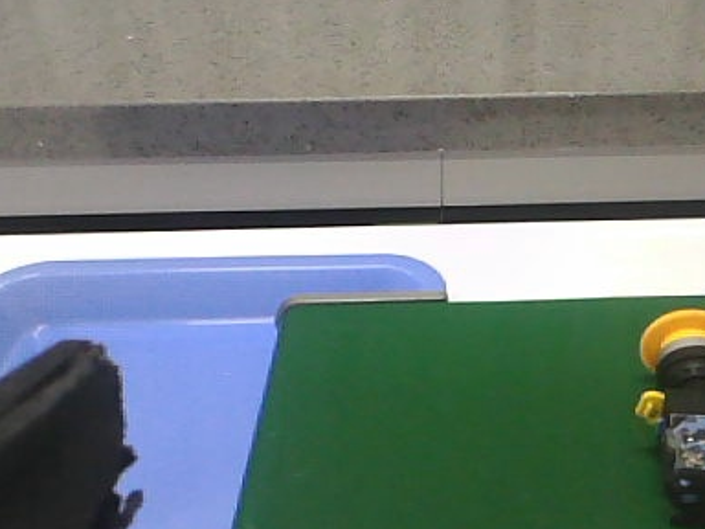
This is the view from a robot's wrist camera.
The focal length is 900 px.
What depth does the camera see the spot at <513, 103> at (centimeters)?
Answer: Approx. 55.4 centimeters.
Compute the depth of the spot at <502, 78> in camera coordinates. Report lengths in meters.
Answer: Approx. 0.575 meters.
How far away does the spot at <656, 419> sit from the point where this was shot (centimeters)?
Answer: Approx. 35.2 centimeters.
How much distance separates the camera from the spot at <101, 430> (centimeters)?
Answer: Approx. 10.6 centimeters.
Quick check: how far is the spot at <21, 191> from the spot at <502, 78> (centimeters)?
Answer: Approx. 32.6 centimeters.
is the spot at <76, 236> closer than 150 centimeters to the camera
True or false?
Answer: True.
